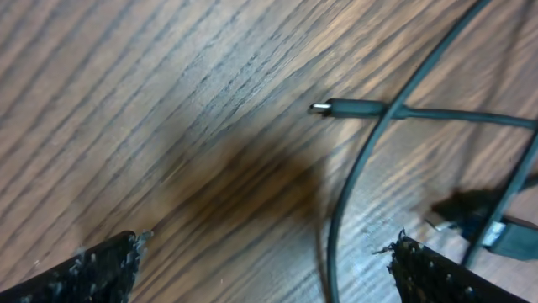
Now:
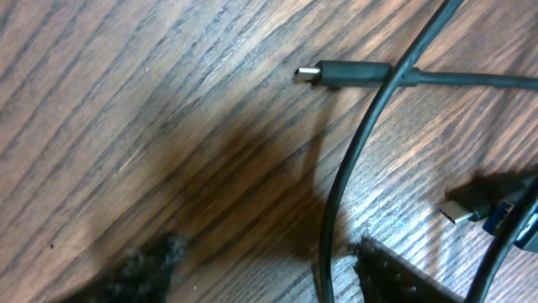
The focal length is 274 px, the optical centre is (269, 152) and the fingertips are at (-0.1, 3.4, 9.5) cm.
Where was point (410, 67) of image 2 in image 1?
[401, 105]
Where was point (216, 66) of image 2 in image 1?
[247, 99]
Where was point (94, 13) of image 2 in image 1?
[155, 56]
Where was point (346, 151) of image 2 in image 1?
[350, 169]
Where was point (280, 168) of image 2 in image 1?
[295, 182]
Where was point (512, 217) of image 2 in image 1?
[480, 225]
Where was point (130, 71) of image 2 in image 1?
[179, 101]
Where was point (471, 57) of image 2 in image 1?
[448, 97]
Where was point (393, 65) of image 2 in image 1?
[387, 102]
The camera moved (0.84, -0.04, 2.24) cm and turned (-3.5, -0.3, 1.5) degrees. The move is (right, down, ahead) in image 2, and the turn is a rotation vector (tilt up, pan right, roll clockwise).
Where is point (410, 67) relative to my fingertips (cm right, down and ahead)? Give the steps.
Match in image 1: (401, 105)
Lens distortion: small
Without the rotation = (401, 105) rotated by (3.5, 0.3, -1.5) degrees = (403, 84)
Parallax in y = 84 - 67 = 17 px
Pixels from centre = 84 - 152 = -68 px
Depth = (focal length · move down - pixels from centre · move ahead) / parallax = (274 · (-0.04) - (-68) · 2.24) / 17 = (-10.96 - (-152.32)) / 17 = 141.36 / 17 = 8.3 cm
Right of the camera = (x - centre x) · depth / focal length = (410 - 269) · 8.3 / 274 = 4.3 cm
Down from the camera = (y - centre y) · depth / focal length = (67 - 152) · 8.3 / 274 = -2.6 cm
From the fingertips = (right, down, depth) - fingertips = (4.3, -2.6, 8.3) - (-0.1, 3.4, 9.5) = (4.4, -6.0, -1.2) cm
Would closing now pinch that exact spot? no
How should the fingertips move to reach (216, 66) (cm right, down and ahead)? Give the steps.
Match in image 1: (247, 99)
Lens distortion: small
Without the rotation = (247, 99) rotated by (3.5, 0.3, -1.5) degrees = (247, 82)
Parallax in x = 247 - 216 = 31 px
Pixels from centre = 247 - 269 = -22 px
Depth = (focal length · move right - pixels from centre · move ahead) / parallax = (274 · 0.84 - (-22) · 2.24) / 31 = (230.16 - (-49.28)) / 31 = 279.44 / 31 = 9.0 cm
Right of the camera = (x - centre x) · depth / focal length = (216 - 269) · 9.0 / 274 = -1.7 cm
Down from the camera = (y - centre y) · depth / focal length = (66 - 152) · 9.0 / 274 = -2.8 cm
From the fingertips = (right, down, depth) - fingertips = (-1.7, -2.8, 9.0) - (-0.1, 3.4, 9.5) = (-1.6, -6.2, -0.5) cm
Would closing now pinch that exact spot? no
